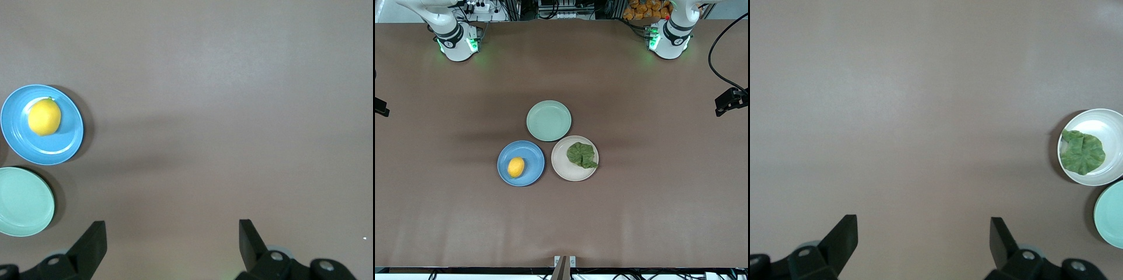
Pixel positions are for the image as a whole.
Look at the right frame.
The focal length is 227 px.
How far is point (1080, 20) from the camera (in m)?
0.557
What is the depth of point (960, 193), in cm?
61.5
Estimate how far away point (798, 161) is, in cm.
61.1
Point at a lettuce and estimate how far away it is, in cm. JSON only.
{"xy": [1082, 152], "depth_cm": 58.0}
